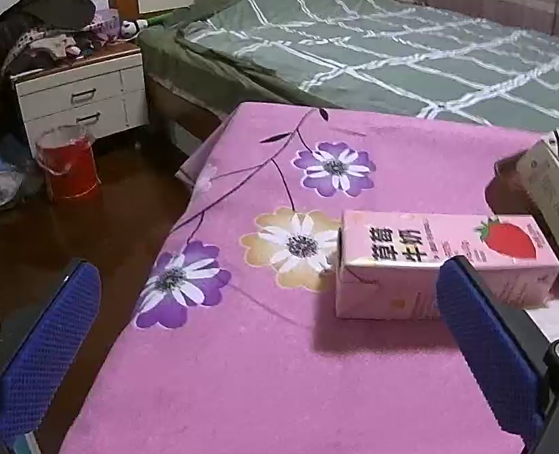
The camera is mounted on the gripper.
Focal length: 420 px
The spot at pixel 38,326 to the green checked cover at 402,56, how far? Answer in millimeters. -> 1427
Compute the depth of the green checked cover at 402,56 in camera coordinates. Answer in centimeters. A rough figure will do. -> 129
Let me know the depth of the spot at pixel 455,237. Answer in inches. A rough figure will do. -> 8
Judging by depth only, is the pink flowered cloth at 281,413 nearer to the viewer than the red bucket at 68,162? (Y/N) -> Y.
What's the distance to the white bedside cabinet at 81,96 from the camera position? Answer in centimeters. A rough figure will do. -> 153
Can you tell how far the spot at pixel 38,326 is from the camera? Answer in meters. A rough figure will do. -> 0.08
